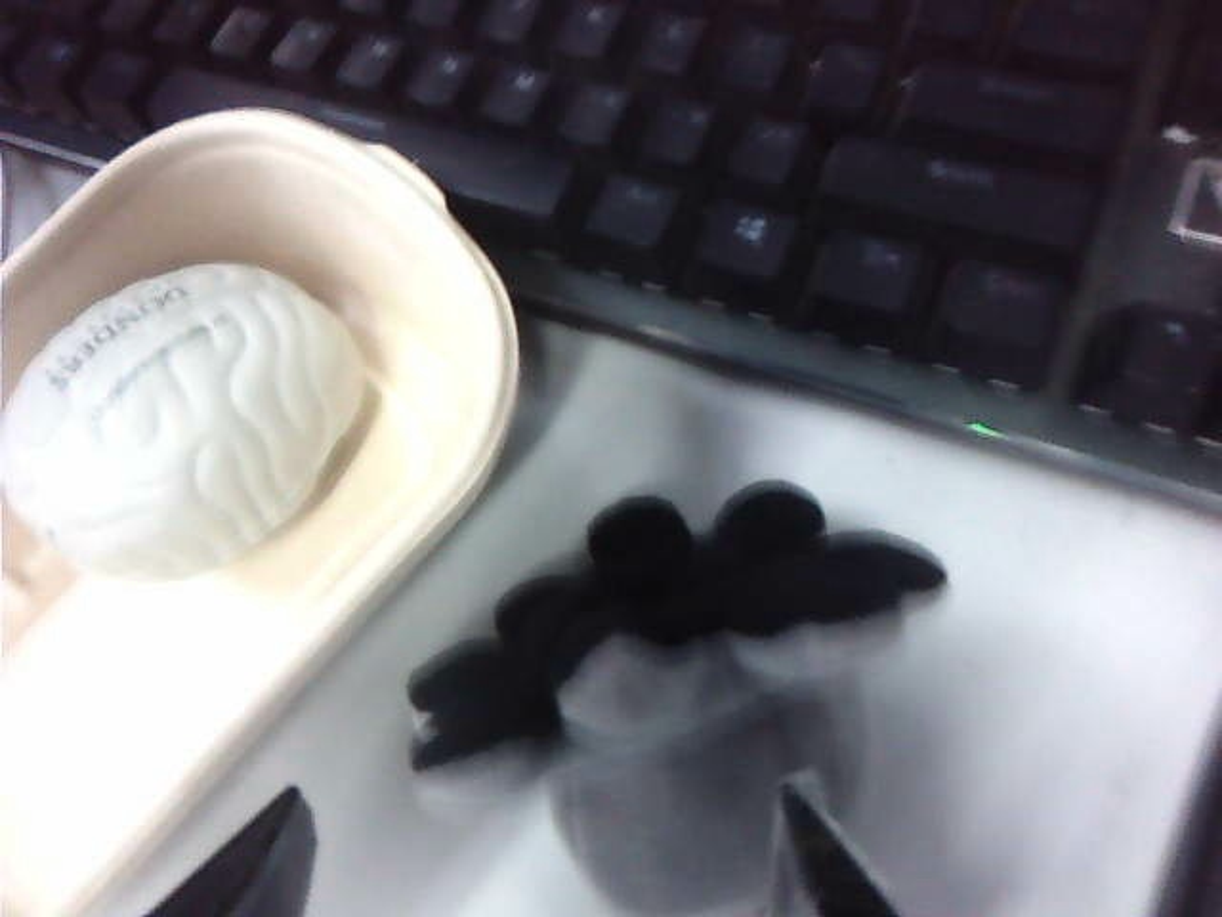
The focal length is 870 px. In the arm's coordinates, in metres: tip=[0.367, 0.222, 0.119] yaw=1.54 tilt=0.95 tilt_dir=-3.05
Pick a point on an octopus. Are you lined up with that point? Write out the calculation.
Octopus: at (671, 650)
Where the gripper would land if lowered straight down: (598, 797)
Error right in the image: about 0.014 m
Error up in the image: about 0.016 m
Image right, in the arm's axes = (cos(yaw), sin(yaw)) = (cos(1.54), sin(1.54)) = (0.031, 1.000)
Image up, in the arm's axes = (-sin(yaw), cos(yaw)) = (-1.000, 0.031)
Move = error right * image right + error up * image up = 0.014 * (0.031, 1.000) + 0.016 * (-1.000, 0.031) = (-0.016, 0.014) m
New position = tip + move = (0.367, 0.222) + (-0.016, 0.014) = (0.351, 0.236) m
Distance to move = sqrt((-0.016)^2 + 0.014^2) = 0.021 m
Lined up (within 0.02 m)? 0.021 >= 0.02, so no
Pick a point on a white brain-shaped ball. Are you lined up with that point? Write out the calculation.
White brain-shaped ball: at (184, 421)
Where the gripper would land if lowered straight down: (598, 797)
Error right in the image: about -0.082 m
Error up in the image: about 0.065 m
Image right, in the arm's axes = (cos(yaw), sin(yaw)) = (cos(1.54), sin(1.54)) = (0.031, 1.000)
Image up, in the arm's axes = (-sin(yaw), cos(yaw)) = (-1.000, 0.031)
Move = error right * image right + error up * image up = -0.082 * (0.031, 1.000) + 0.065 * (-1.000, 0.031) = (-0.068, -0.080) m
New position = tip + move = (0.367, 0.222) + (-0.068, -0.080) = (0.299, 0.142) m
Distance to move = sqrt((-0.068)^2 + (-0.080)^2) = 0.105 m
Lined up (within 0.02 m)? 0.105 >= 0.02, so no
